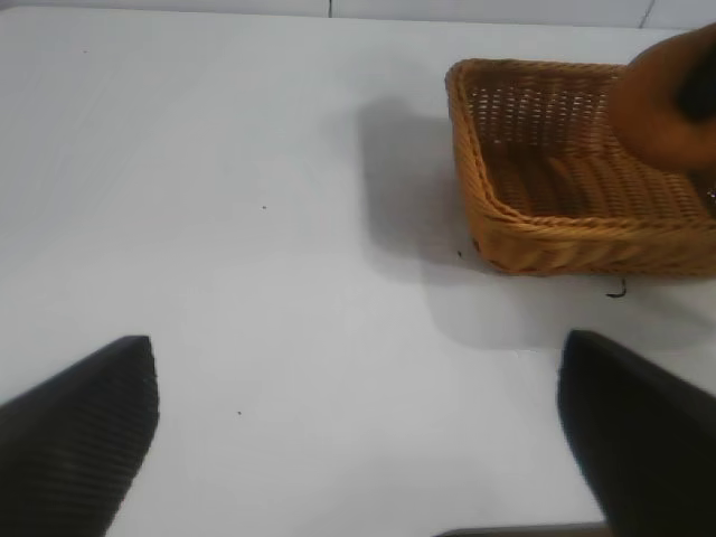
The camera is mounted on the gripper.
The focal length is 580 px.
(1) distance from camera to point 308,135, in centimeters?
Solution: It's about 53.5 centimeters away.
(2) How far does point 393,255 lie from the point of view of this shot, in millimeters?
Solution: The camera is 451 millimeters from point 393,255.
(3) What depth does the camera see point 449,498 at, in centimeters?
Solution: Somewhere near 34.3 centimeters.
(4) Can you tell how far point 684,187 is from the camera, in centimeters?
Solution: It's 51.4 centimeters away.
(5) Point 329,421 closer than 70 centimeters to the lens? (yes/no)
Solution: yes
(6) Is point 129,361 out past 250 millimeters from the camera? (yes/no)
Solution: no
